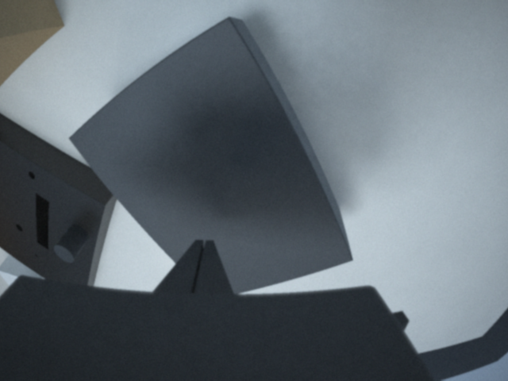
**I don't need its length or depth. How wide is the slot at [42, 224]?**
Approx. 1.6 centimetres.

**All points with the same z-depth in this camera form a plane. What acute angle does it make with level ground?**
Approx. 34°.

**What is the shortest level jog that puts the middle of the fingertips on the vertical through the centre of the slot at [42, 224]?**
Approx. 18.5 centimetres.

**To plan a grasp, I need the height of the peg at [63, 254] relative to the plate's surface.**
Approx. 2.7 centimetres.

